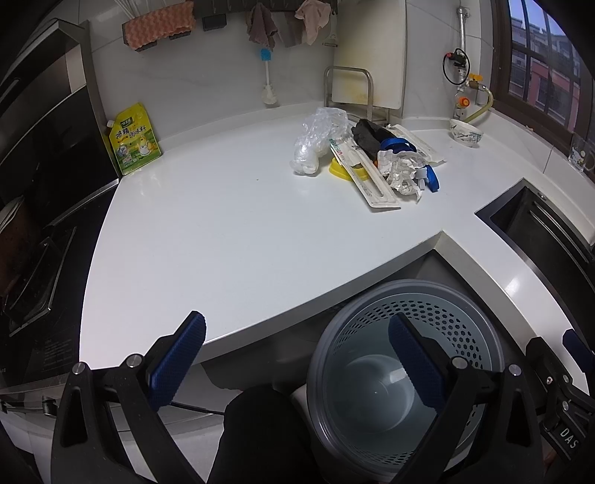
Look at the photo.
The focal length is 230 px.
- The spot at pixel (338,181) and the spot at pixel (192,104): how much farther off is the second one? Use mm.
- 147mm.
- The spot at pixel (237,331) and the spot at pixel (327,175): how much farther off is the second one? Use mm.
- 172mm.
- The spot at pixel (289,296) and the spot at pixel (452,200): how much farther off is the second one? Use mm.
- 95mm.
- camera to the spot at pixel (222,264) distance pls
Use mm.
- 240mm.
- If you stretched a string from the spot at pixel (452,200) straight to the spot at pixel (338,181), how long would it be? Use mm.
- 194mm.
